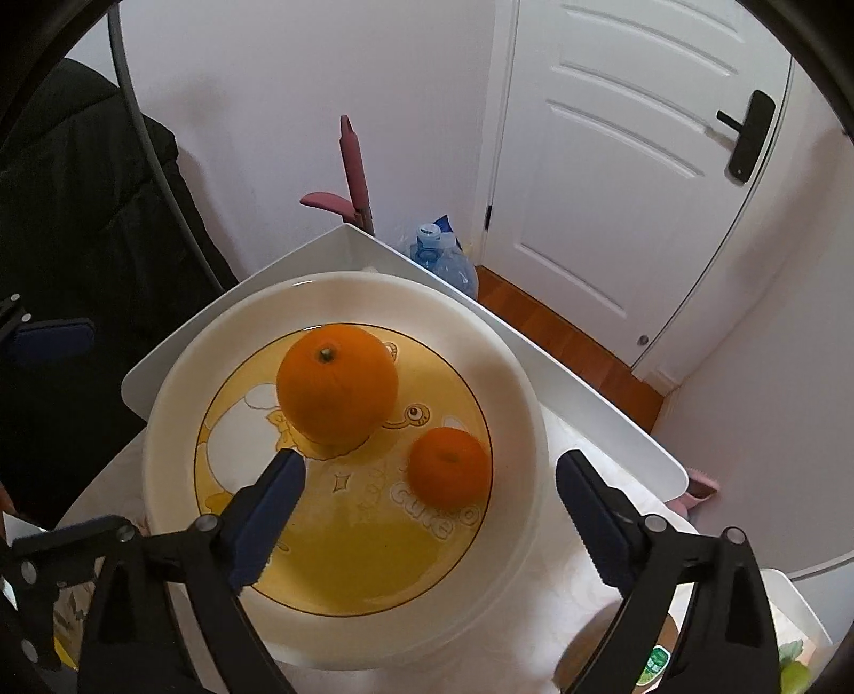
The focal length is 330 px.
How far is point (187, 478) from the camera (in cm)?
13.1
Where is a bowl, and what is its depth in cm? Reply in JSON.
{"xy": [413, 577], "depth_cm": 12.2}
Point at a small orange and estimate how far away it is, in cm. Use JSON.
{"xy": [449, 471], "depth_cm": 12.3}
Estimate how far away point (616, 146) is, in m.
0.621
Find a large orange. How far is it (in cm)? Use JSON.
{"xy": [336, 379], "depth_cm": 12.8}
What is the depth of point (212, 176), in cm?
41.6
